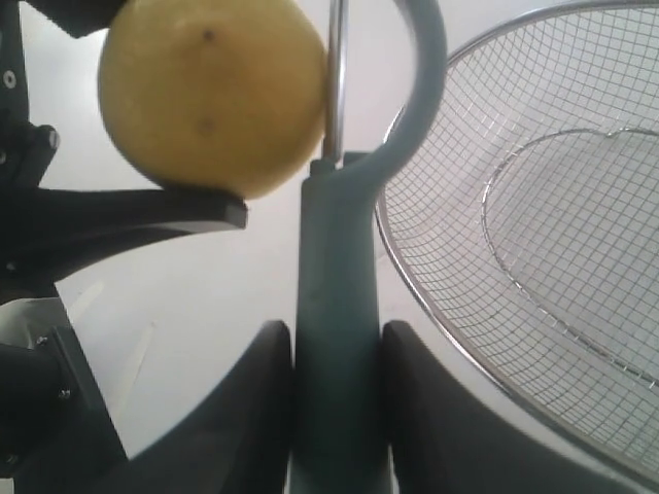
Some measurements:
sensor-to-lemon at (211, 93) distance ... 110 mm
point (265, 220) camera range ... 427 mm
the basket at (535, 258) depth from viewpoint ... 301 mm
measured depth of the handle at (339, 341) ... 99 mm
